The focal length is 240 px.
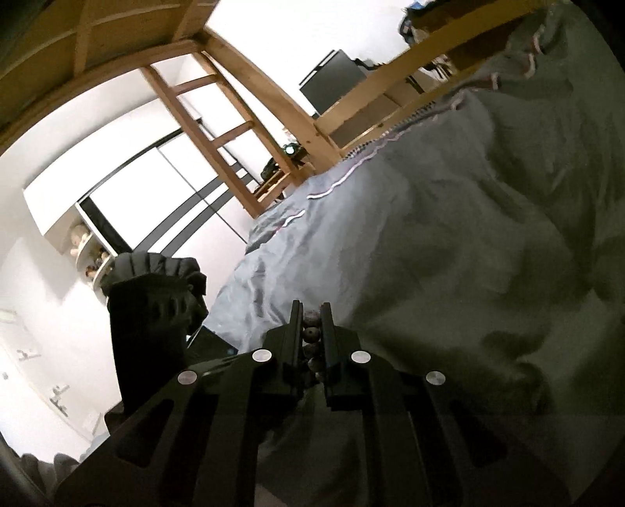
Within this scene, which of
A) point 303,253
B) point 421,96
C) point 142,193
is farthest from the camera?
point 142,193

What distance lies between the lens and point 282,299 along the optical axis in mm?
294

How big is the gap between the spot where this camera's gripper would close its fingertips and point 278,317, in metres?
0.15

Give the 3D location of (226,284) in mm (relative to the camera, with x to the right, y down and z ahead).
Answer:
(-243, 90, 651)

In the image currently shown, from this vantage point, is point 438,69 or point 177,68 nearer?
point 438,69

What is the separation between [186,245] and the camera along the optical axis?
205.1 centimetres

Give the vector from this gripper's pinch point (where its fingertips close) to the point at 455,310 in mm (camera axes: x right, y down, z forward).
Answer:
(91, 1, 4)

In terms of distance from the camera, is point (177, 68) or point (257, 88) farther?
point (177, 68)

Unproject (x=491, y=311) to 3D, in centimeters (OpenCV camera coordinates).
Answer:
(10.7, 3.5, 11.2)

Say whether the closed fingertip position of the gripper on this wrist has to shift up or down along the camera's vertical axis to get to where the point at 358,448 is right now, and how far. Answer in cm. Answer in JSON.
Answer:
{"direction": "down", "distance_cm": 8.3}

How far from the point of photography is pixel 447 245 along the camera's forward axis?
167 millimetres

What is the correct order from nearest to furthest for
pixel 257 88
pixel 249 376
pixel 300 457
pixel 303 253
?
pixel 249 376
pixel 300 457
pixel 303 253
pixel 257 88

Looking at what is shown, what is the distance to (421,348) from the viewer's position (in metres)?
0.14

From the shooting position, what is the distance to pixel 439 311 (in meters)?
0.14

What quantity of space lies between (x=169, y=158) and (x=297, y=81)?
152.9cm

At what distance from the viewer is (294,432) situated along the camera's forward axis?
0.497 feet

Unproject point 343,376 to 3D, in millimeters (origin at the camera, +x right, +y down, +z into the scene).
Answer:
(10, 42, 73)

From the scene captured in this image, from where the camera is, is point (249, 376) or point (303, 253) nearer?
point (249, 376)

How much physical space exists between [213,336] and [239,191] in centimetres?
53.7

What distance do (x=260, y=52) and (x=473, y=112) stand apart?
224.8 centimetres

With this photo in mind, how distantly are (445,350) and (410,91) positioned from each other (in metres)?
1.94

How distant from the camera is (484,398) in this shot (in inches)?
3.22

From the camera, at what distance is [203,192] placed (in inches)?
90.81

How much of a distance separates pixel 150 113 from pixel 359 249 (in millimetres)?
3106

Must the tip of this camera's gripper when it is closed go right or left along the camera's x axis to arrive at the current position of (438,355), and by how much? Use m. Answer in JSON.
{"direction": "right", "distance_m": 0.075}

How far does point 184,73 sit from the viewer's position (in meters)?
2.04

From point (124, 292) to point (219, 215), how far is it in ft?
8.06
